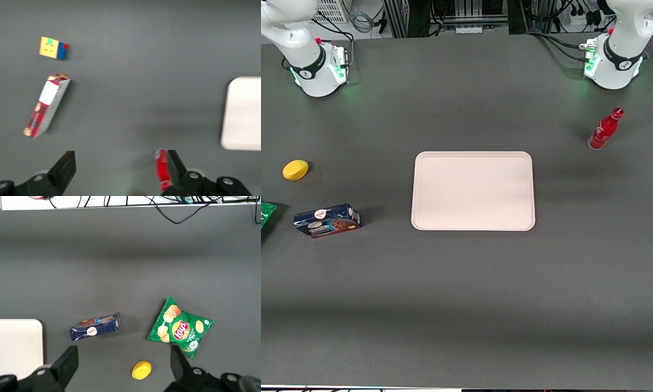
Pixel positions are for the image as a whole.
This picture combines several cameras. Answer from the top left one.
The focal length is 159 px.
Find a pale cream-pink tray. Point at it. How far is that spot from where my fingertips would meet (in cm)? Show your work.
Where the fingertips would meet: pixel (119, 150), depth ≈ 16.3 cm
Pale cream-pink tray: pixel (244, 114), depth ≈ 56.1 cm
Ahead = object depth − fingertip depth = 56.1 − 16.3 = 39.8 cm
Right of the fingertips ≈ 41.5 cm
Down from the fingertips ≈ -0.1 cm
Total distance = √(ahead² + right² + down²) = √(39.8² + 41.5² + (-0.1)²) = 57.5 cm
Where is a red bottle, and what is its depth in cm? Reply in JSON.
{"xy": [162, 171], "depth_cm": 48.3}
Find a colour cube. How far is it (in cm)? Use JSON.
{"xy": [53, 47], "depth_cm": 50.1}
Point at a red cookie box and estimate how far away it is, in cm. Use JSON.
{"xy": [47, 105], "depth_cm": 51.7}
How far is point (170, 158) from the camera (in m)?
0.131
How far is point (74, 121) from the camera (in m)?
0.614
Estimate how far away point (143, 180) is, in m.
0.648
